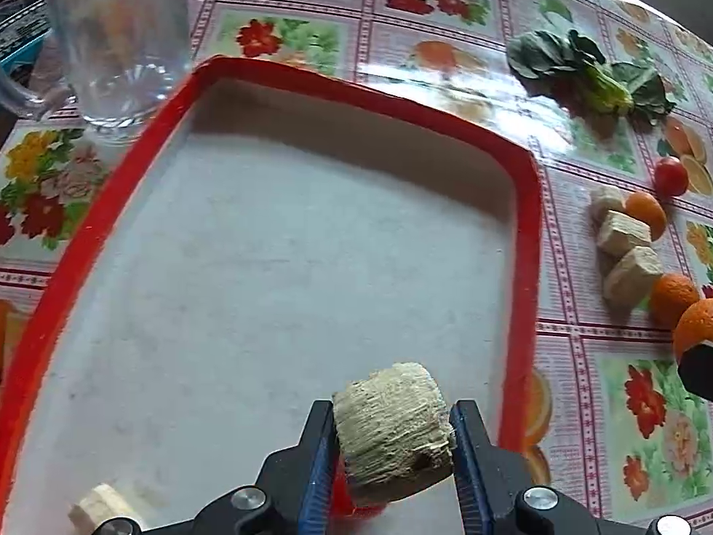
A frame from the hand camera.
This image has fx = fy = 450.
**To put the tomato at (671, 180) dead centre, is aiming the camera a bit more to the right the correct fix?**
Yes.

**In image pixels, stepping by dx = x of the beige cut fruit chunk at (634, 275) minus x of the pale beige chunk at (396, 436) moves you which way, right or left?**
Right.

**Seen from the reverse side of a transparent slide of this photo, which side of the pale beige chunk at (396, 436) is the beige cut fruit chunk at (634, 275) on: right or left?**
Left.

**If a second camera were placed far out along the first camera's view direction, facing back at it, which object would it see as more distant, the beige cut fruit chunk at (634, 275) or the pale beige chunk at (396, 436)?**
The pale beige chunk.

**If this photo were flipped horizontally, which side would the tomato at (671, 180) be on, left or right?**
Left.

